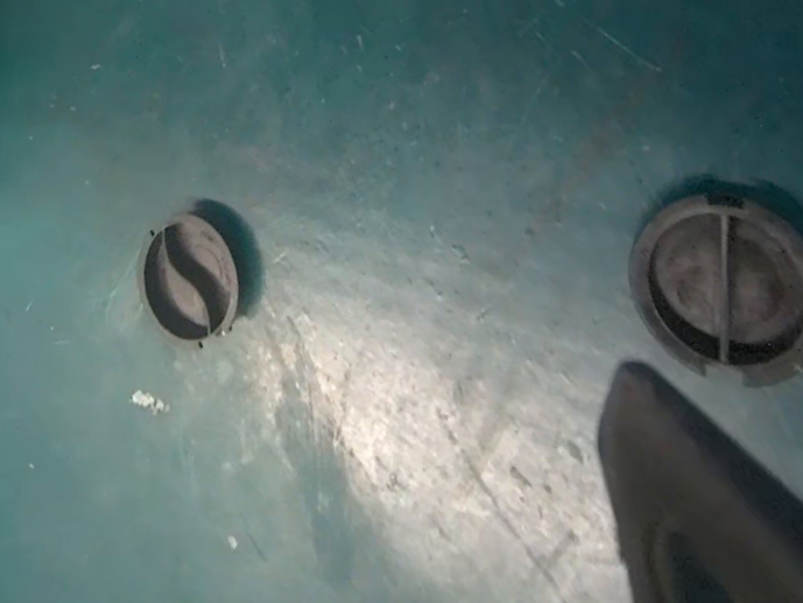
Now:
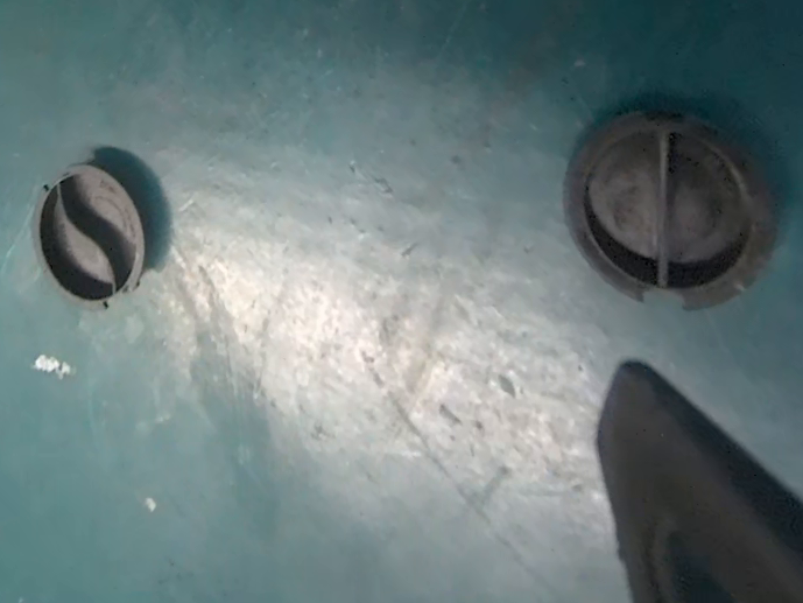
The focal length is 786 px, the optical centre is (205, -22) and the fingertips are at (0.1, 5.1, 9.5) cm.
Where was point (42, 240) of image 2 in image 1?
[145, 282]
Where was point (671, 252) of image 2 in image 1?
[733, 331]
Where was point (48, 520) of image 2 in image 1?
[135, 551]
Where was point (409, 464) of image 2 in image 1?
[480, 523]
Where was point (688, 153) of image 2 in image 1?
[748, 238]
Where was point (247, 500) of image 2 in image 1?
[323, 547]
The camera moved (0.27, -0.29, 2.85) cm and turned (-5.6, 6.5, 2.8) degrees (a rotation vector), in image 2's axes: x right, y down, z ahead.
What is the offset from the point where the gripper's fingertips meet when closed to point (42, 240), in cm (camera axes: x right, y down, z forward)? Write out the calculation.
Match in image 1: (145, 282)
Lens distortion: small, but non-square pixels can throw off triangulation
Depth by eye ≈ 22.0 cm
Right of the camera ≈ -4.6 cm
Down from the camera ≈ 6.9 cm
From the fingertips = (right, down, depth) - fingertips = (-4.6, 6.9, 22.0) - (0.1, 5.1, 9.5) = (-4.7, 1.8, 12.5) cm
Is that point where the fingertips would close? no
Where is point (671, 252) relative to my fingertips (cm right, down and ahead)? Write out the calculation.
Match in image 1: (733, 331)
Lens distortion: small
Without the rotation = (733, 331) rotated by (5.6, -6.5, -2.8) degrees = (610, 202)
Shift in x = 610 - 671 = -61 px
Pixels from centre = 610 - 205 = 405 px
Depth = (focal length · move right - pixels from centre · move ahead) / shift = (786 · 0.27 - 405 · 2.85) / (-61) = (212.22 - 1154.25) / (-61) = -942.03 / (-61) = 15.4 cm
Right of the camera ≈ 9.1 cm
Down from the camera ≈ 5.0 cm
From the fingertips = (right, down, depth) - fingertips = (9.1, 5.0, 15.4) - (0.1, 5.1, 9.5) = (9.0, -0.1, 5.9) cm
Is that point where the fingertips would close? no
